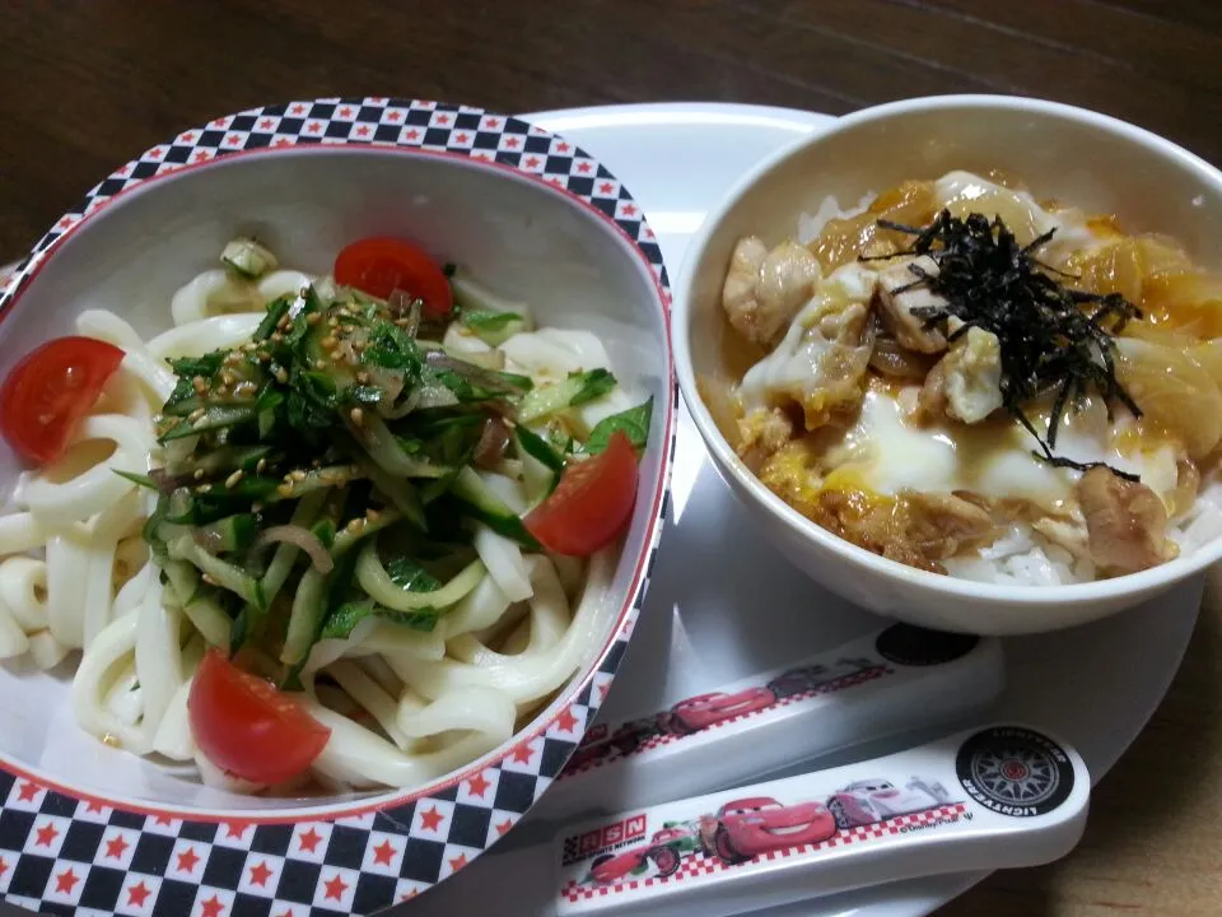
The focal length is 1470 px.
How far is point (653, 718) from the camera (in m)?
0.266
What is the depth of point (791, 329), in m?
0.265
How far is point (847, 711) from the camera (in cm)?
25.6
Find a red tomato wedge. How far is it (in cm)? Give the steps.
Location: (251, 724)
Endpoints: (192, 682), (308, 767)
Apparent size = √((308 - 192)² + (767 - 682)²) = 144 px
Physical size ≈ 2.5 cm
Depth = focal length · physical size / apparent size = 1470 · 2.5 / 144 = 25.5 cm
